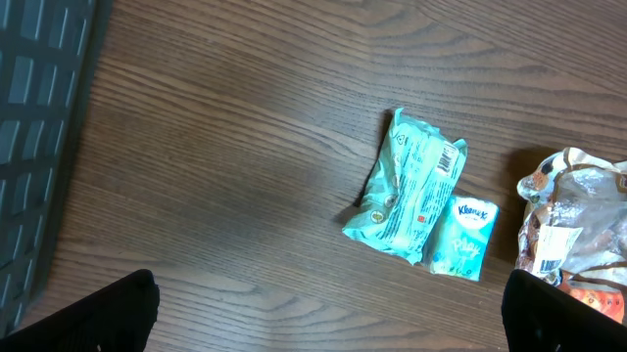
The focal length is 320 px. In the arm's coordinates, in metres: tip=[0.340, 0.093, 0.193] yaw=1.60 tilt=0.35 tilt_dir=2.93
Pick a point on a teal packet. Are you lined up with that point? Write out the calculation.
Teal packet: pixel (416, 170)
Spot straight below the gripper: (294, 187)
Error right in the picture ~ 0.104 m
Error up in the picture ~ 0.019 m
Picture right, in the arm's axes = (cos(yaw), sin(yaw)) = (cos(1.60), sin(1.60)) = (-0.029, 1.000)
Picture up, in the arm's axes = (-sin(yaw), cos(yaw)) = (-1.000, -0.029)
Move = error right * picture right + error up * picture up = 0.104 * (-0.029, 1.000) + 0.019 * (-1.000, -0.029) = (-0.022, 0.103) m
Target = tip + move = (0.340, 0.093) + (-0.022, 0.103) = (0.318, 0.196) m
Distance to move = sqrt((-0.022)**2 + 0.103**2) = 0.105 m
Lined up (within 0.02 m)? 0.105 >= 0.02, so no
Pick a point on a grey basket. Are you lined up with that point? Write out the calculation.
Grey basket: pixel (49, 50)
Spot straight below the gripper: (294, 187)
Error right in the picture ~ -0.151 m
Error up in the picture ~ 0.097 m
Picture right, in the arm's axes = (cos(yaw), sin(yaw)) = (cos(1.60), sin(1.60)) = (-0.029, 1.000)
Picture up, in the arm's axes = (-sin(yaw), cos(yaw)) = (-1.000, -0.029)
Move = error right * picture right + error up * picture up = -0.151 * (-0.029, 1.000) + 0.097 * (-1.000, -0.029) = (-0.093, -0.154) m
Target = tip + move = (0.340, 0.093) + (-0.093, -0.154) = (0.247, -0.061) m
Distance to move = sqrt((-0.093)**2 + (-0.154)**2) = 0.180 m
Lined up (within 0.02 m)? 0.180 >= 0.02, so no
